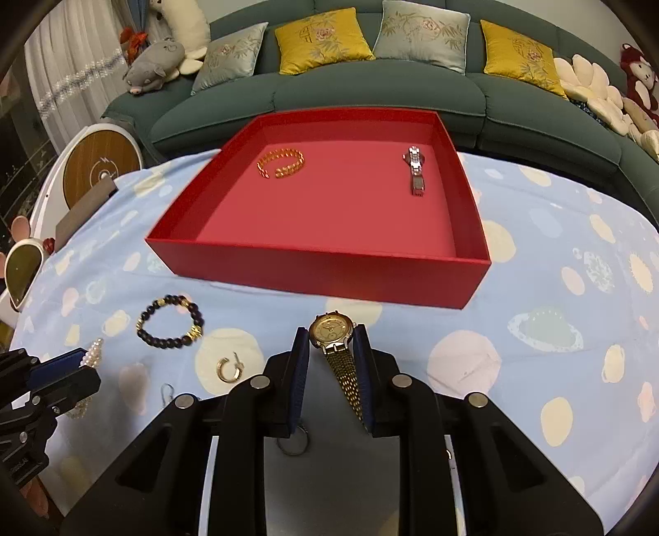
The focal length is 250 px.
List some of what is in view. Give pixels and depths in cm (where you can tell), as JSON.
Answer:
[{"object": "gold watch", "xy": [330, 327], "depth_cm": 12.2}, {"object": "tray", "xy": [318, 272], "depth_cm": 14.7}, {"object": "silver watch", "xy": [415, 171], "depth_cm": 24.3}, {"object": "brown box", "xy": [85, 210]}, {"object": "pearls", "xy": [93, 351]}, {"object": "gold bracelet", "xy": [282, 163]}]

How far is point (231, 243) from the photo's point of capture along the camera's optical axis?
0.143 metres

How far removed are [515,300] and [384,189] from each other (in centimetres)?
15.6

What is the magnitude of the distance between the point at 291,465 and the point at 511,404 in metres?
0.132

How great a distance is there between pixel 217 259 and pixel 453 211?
18.5 centimetres

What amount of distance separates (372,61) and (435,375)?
1123 millimetres

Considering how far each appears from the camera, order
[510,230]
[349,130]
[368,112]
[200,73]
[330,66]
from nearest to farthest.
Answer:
[510,230]
[368,112]
[349,130]
[330,66]
[200,73]

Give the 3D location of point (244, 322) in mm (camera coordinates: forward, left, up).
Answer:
(166, 59, -38)

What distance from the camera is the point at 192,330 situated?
6.42 inches

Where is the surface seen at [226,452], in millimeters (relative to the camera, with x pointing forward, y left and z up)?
(46, 25, -45)

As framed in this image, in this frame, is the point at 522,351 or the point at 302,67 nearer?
the point at 522,351

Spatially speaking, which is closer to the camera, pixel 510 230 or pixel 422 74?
pixel 510 230

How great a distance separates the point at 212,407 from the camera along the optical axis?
0.220 ft

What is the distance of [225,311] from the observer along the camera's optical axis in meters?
0.174

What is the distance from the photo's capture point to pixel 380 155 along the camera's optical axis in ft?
0.909

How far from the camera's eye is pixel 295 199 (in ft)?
0.793

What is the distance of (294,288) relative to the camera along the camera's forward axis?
0.169 m

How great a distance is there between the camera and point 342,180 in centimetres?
25.2
